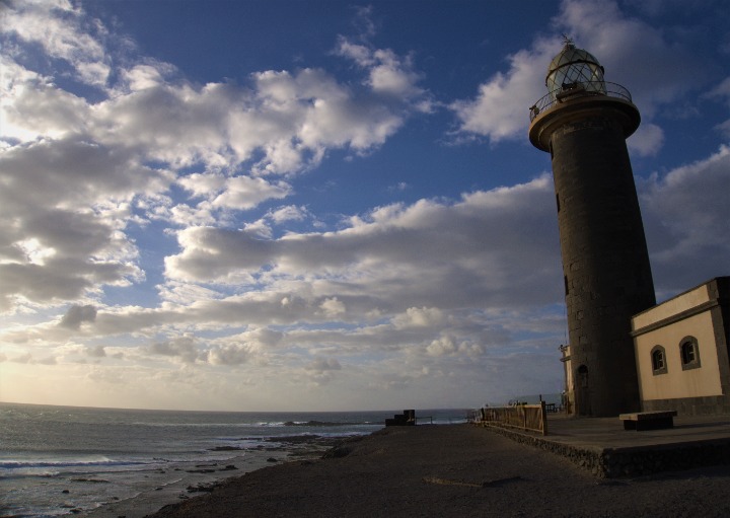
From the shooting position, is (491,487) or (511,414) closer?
(491,487)

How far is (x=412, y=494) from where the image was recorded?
27.0ft

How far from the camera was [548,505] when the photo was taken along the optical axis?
21.8ft

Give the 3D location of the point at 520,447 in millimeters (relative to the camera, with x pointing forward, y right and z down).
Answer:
(12203, 3616, 4381)

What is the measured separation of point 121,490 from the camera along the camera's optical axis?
1788cm

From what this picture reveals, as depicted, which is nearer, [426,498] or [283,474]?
[426,498]

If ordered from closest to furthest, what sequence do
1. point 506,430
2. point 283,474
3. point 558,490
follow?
point 558,490, point 283,474, point 506,430

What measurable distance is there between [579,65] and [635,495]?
56.2 feet

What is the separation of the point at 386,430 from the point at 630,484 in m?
21.8

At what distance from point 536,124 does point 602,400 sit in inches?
395

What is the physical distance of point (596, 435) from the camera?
10375 mm

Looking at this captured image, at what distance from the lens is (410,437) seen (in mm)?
20016

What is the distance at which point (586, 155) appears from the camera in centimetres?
1792

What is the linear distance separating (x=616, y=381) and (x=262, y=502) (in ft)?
39.8

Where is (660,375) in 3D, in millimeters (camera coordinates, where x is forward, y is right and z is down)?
(14961, 8418, 3321)

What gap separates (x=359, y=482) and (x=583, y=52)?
59.0ft

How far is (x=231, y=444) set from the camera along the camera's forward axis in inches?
1645

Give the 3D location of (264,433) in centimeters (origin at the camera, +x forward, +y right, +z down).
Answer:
(6112, -1174, 2029)

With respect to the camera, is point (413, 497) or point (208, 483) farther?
point (208, 483)

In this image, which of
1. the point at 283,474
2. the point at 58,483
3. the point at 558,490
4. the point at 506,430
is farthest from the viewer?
the point at 58,483

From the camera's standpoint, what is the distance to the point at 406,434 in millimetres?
22172

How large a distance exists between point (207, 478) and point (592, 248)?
15979 mm

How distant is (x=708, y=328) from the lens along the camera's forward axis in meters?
12.7
